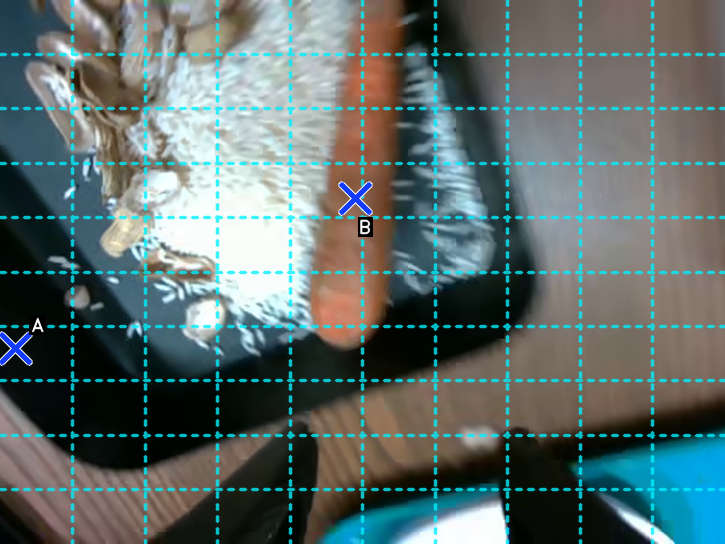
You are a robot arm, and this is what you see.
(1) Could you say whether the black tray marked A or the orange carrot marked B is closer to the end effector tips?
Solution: Should be the orange carrot.
